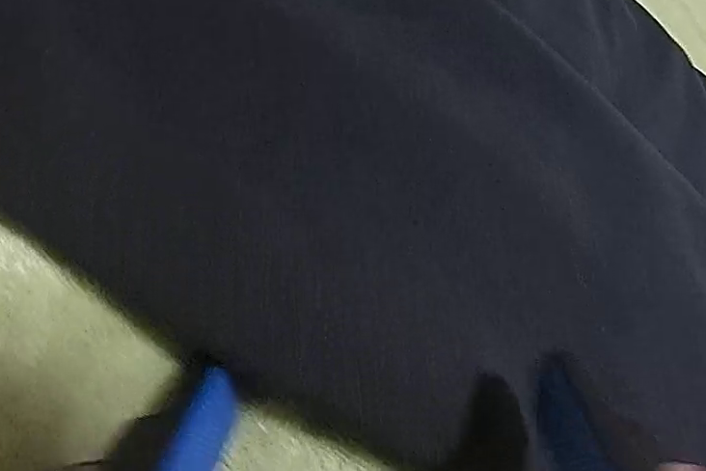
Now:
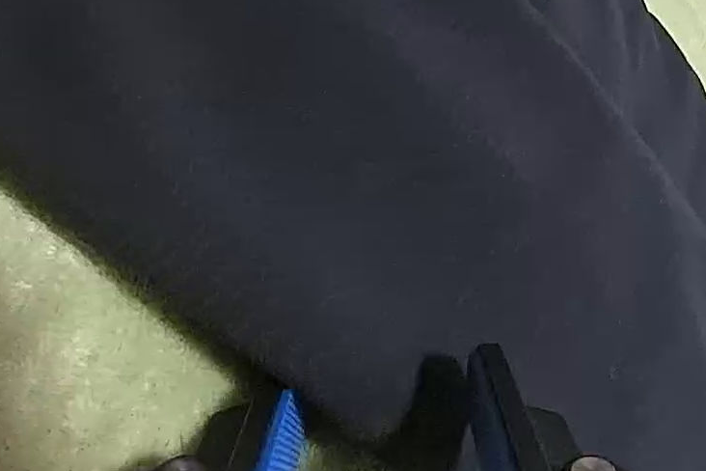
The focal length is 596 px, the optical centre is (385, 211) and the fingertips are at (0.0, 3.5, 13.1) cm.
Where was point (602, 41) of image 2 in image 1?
[571, 25]
